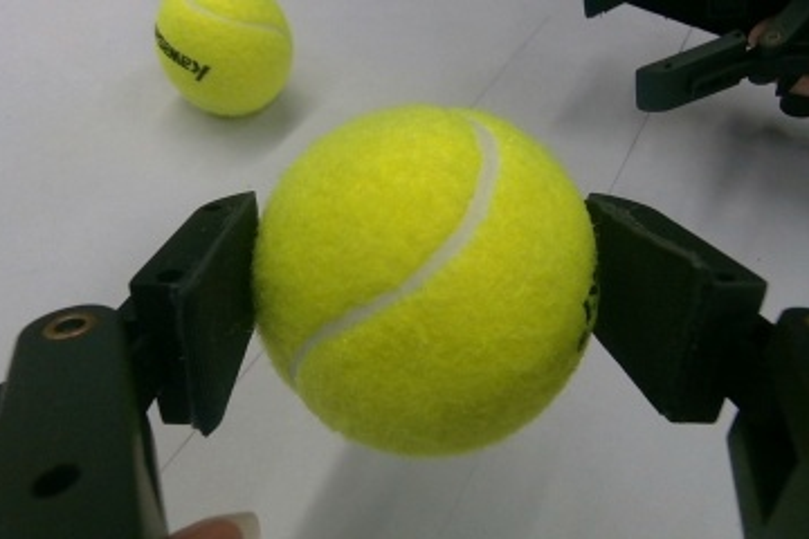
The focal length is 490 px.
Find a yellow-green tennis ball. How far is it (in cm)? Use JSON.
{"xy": [225, 39], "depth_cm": 21.9}
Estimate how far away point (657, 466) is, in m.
0.186
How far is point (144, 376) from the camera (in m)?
0.076
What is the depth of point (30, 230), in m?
0.212
